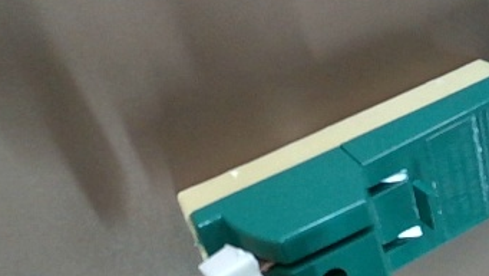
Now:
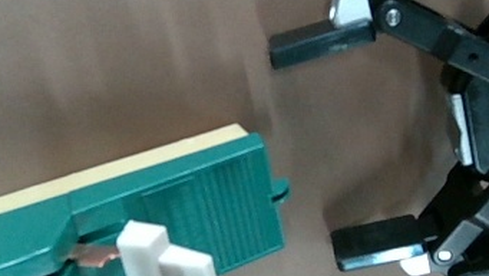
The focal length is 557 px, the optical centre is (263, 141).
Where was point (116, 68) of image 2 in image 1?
[369, 10]
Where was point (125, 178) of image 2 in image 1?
[396, 125]
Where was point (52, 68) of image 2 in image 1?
[309, 17]
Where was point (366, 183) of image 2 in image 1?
out of view
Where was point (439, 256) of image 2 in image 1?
out of view
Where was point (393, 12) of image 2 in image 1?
out of view
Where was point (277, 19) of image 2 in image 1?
out of view
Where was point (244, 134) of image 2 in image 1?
out of view
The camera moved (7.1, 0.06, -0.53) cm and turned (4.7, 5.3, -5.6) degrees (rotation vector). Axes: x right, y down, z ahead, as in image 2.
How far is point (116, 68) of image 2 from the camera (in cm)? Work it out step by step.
Match in image 1: (369, 10)
Lens distortion: small
Corrected for the turn = (369, 10) rotated by (-4.7, -5.3, 5.6) degrees = (325, 67)
Disparity in x = 325 - 116 = 209 px
Pixels from centre = 325 - 263 = 62 px
Depth = (focal length * move right - pixels from centre * move ahead) / disparity = (557 * 7.1 - 62 * (-0.53)) / 209 = (3954.7 - (-32.86)) / 209 = 3987.56 / 209 = 19.1 cm
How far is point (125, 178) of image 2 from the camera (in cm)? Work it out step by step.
Match in image 1: (396, 125)
Lens distortion: small
Corrected for the turn = (396, 125) rotated by (-4.7, -5.3, 5.6) degrees = (342, 181)
Disparity in x = 342 - 125 = 217 px
Pixels from centre = 342 - 263 = 79 px
Depth = (focal length * move right - pixels from centre * move ahead) / disparity = (557 * 7.1 - 79 * (-0.53)) / 217 = (3954.7 - (-41.87)) / 217 = 3996.57 / 217 = 18.4 cm
